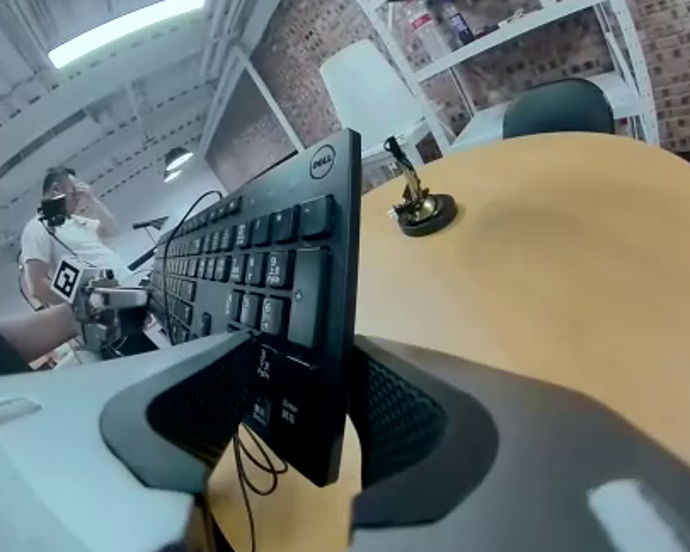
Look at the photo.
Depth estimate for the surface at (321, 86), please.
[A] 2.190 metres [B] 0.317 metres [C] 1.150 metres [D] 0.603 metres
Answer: [A] 2.190 metres
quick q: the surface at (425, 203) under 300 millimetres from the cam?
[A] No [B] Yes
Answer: [A] No
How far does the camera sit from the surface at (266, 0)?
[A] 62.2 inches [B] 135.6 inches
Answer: [A] 62.2 inches
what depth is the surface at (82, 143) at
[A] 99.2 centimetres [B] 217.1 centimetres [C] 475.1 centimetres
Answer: [B] 217.1 centimetres
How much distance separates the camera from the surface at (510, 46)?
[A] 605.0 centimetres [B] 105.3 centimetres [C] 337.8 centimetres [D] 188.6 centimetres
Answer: [B] 105.3 centimetres
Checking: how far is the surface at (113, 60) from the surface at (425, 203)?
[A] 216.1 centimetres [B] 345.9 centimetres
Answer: [B] 345.9 centimetres
